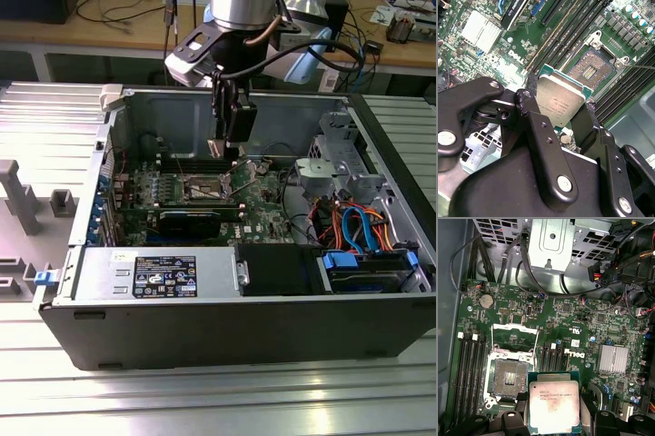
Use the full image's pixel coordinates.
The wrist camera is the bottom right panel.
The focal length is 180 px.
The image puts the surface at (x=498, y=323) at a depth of 273 mm.
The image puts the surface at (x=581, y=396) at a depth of 140 mm.
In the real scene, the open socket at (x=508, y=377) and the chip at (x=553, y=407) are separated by 147 mm, point to point.
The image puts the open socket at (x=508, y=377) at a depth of 275 mm.
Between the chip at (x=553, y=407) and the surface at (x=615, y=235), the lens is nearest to the chip at (x=553, y=407).
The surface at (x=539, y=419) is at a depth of 143 mm.
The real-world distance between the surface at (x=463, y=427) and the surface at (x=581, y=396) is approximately 86 mm.
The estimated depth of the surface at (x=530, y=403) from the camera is 144 mm.
